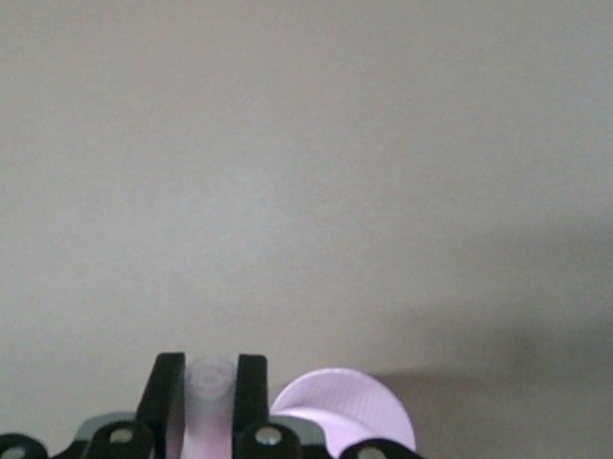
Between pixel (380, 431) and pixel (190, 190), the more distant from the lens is pixel (190, 190).
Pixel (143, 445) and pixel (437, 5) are thirty centimetres apart.
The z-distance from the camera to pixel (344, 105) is thirty-five centimetres.
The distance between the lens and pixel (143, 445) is twelve centimetres.
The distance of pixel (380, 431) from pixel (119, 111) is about twenty-four centimetres.
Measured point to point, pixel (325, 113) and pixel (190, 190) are nine centimetres apart.
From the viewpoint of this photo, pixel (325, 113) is thirty-six centimetres away.
